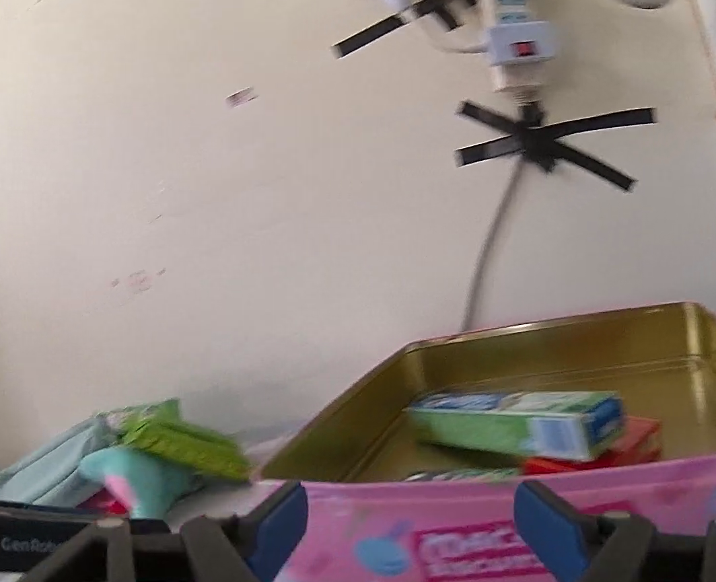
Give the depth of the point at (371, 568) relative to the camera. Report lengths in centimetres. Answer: ~23.7 centimetres
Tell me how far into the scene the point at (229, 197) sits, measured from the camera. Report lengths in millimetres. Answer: ~581 millimetres
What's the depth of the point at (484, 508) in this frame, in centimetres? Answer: ~20.4 centimetres
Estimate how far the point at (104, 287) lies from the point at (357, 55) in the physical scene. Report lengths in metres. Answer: ~0.436 metres
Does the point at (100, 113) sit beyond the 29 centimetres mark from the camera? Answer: Yes
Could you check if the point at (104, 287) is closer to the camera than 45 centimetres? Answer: No
